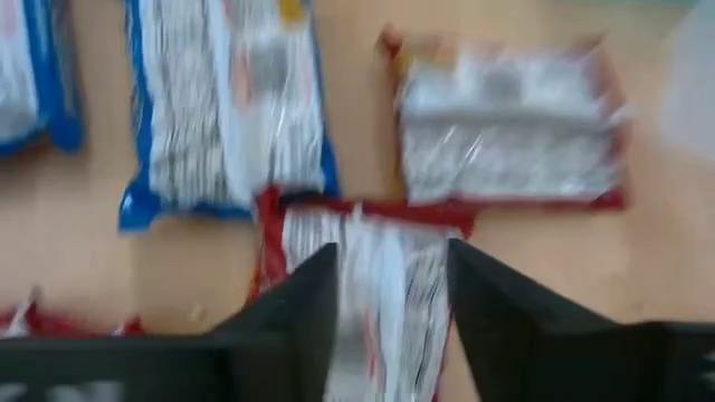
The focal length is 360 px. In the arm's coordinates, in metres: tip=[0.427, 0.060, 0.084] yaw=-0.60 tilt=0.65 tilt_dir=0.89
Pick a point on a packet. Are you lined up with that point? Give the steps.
Packet: pixel (231, 133)
Going straight down, the gripper lands at: (366, 284)
Gap right in the picture ~ -0.070 m
Gap up in the picture ~ 0.070 m
Picture right, in the arm's axes = (cos(yaw), sin(yaw)) = (cos(-0.60), sin(-0.60)) = (0.825, -0.565)
Picture up, in the arm's axes = (-sin(yaw), cos(yaw)) = (0.565, 0.825)
Move = gap right * picture right + gap up * picture up = -0.070 * (0.825, -0.565) + 0.070 * (0.565, 0.825) = (-0.018, 0.097) m
Target = tip + move = (0.427, 0.060) + (-0.018, 0.097) = (0.409, 0.157) m
Distance to move = sqrt((-0.018)**2 + 0.097**2) = 0.099 m
Lined up (within 0.02 m)? 0.099 >= 0.02, so no
